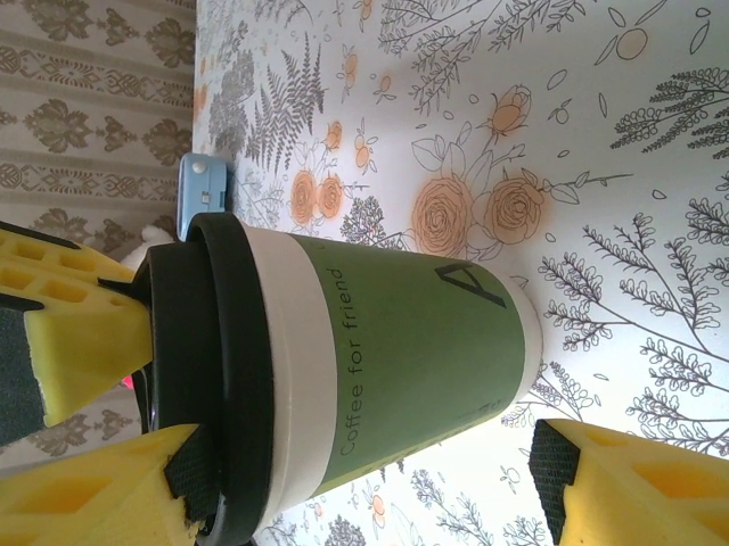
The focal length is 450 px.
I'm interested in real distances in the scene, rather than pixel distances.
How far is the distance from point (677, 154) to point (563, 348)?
0.072m

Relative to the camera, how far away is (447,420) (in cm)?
13.2

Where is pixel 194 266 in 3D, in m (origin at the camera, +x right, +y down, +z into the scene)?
(-0.042, -0.001, 0.107)

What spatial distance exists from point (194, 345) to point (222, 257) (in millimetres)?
21

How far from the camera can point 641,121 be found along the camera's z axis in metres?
0.135

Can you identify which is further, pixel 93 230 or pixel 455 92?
pixel 93 230

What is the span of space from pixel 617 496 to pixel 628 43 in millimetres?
136

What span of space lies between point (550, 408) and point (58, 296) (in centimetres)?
16.5

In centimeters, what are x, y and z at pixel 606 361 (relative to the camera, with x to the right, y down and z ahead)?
(7.8, 2.9, 14.5)

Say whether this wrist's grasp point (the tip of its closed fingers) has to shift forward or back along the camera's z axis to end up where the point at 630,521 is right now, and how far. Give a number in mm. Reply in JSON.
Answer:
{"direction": "back", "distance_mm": 32}

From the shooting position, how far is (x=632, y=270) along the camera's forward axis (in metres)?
0.138

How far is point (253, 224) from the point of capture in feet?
1.361

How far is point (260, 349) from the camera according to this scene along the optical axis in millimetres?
95

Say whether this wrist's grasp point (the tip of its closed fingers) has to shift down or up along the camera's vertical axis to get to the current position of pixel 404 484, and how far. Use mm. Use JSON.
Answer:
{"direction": "down", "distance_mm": 75}

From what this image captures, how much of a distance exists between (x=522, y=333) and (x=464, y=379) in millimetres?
35

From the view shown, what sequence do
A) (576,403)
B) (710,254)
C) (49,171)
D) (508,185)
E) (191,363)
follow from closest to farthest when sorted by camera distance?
1. (191,363)
2. (710,254)
3. (576,403)
4. (508,185)
5. (49,171)

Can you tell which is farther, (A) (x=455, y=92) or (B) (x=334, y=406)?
(A) (x=455, y=92)

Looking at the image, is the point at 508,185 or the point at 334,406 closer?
the point at 334,406

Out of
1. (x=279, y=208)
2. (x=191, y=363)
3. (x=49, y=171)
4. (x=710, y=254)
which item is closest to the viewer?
(x=191, y=363)

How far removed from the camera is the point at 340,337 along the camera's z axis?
0.105 metres

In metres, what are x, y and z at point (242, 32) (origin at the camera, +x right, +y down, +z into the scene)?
(-0.125, -0.240, 0.440)

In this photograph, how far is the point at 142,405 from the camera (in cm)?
14.1

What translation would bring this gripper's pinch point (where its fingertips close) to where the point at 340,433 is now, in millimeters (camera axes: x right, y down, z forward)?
(-8, 3, 12)

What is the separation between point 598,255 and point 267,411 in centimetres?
11.7

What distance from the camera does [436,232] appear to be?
21.2cm

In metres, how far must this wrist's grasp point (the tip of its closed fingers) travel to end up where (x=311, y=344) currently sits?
0.025

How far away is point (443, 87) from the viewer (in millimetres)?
207
